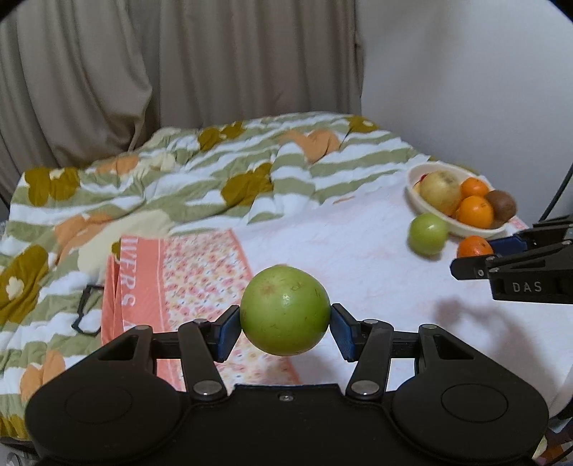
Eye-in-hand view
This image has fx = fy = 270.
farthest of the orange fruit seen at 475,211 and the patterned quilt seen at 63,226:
The patterned quilt
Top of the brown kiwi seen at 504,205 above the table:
6.6 cm
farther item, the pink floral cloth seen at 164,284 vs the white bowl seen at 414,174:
The white bowl
